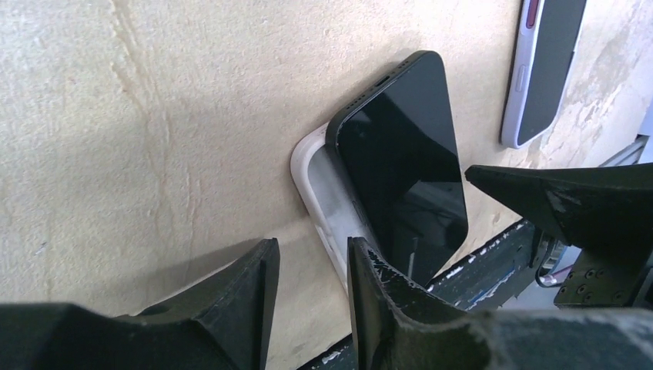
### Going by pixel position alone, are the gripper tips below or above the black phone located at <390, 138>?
below

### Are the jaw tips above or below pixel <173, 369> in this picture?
above

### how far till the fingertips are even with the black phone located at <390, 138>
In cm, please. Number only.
4

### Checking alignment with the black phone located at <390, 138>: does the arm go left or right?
right

